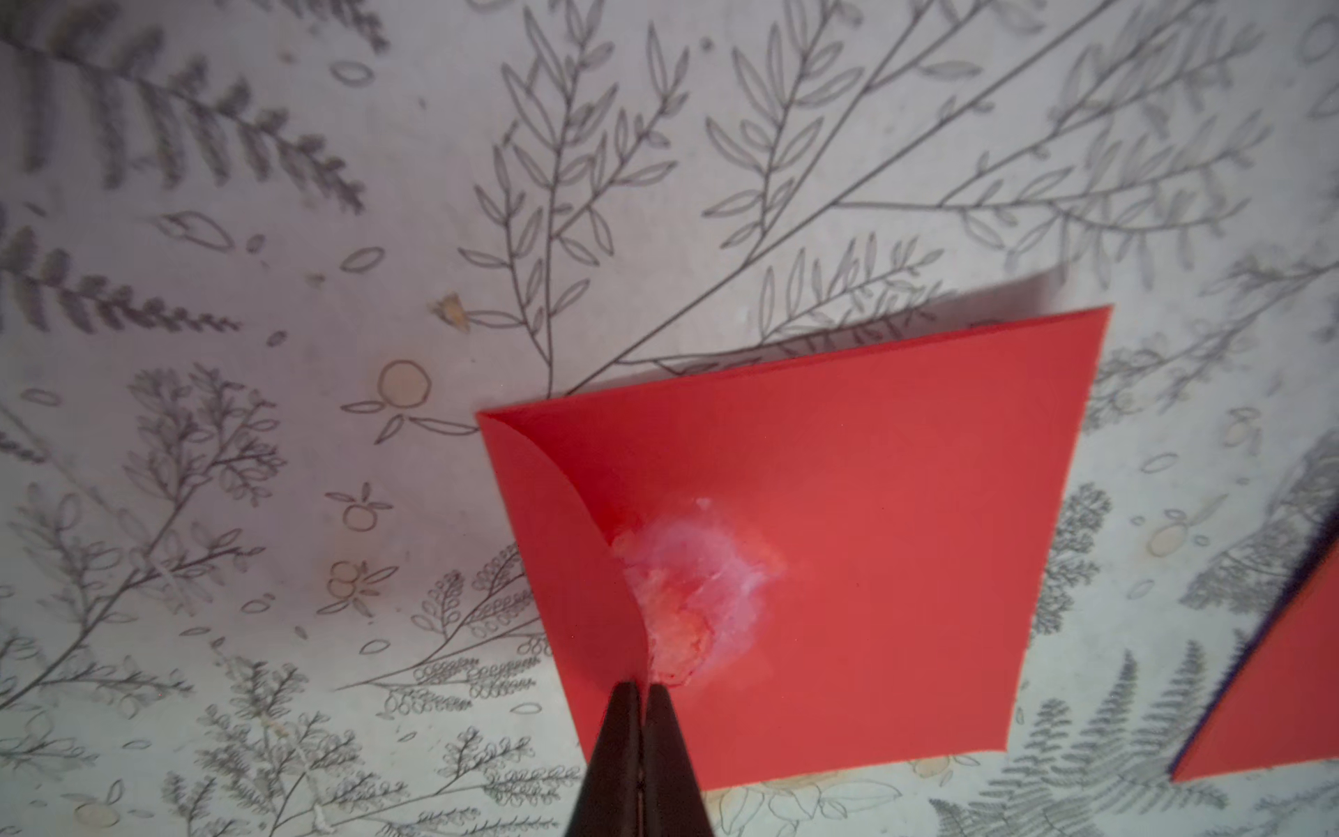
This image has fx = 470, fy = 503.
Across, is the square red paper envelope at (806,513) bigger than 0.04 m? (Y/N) Y
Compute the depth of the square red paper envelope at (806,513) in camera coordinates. 3.6 in
